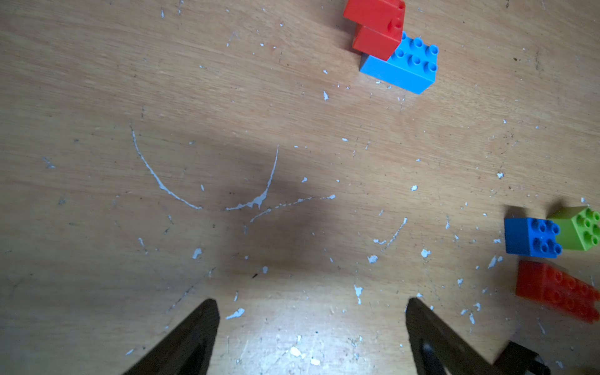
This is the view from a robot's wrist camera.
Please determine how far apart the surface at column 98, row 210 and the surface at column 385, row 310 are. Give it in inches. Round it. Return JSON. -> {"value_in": 8}
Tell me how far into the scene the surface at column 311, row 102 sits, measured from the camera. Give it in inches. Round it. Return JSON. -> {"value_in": 7}
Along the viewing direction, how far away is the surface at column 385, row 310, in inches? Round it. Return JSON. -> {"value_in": 7}
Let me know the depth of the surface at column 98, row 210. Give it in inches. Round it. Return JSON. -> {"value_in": 5}
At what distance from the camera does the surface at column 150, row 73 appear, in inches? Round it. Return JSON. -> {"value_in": 6}
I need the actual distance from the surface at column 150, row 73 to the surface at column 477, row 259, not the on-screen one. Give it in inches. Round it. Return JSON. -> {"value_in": 12}
